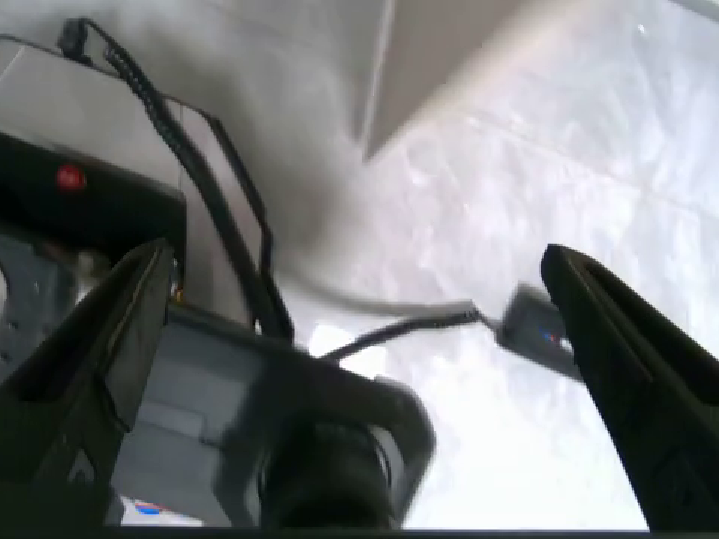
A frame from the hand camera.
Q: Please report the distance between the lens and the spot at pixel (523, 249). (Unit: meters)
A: 0.832 meters
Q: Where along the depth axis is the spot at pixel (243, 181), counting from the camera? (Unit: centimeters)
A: 55.4 centimeters
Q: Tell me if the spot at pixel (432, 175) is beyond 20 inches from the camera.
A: yep
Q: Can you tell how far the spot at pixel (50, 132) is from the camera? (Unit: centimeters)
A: 51.2 centimeters
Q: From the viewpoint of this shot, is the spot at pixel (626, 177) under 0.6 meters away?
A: nope
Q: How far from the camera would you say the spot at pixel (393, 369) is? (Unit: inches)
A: 33.1 inches
